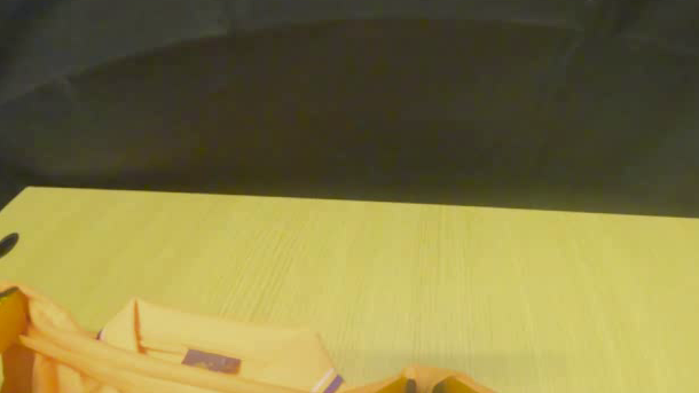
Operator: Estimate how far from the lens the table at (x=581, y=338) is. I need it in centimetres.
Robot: About 17.5 cm
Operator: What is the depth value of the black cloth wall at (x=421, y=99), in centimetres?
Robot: About 28.7 cm
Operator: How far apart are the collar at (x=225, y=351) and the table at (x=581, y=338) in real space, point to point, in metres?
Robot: About 0.223 m
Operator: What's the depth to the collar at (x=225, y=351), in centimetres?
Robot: About 20.1 cm
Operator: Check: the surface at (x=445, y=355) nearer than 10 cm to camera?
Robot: No
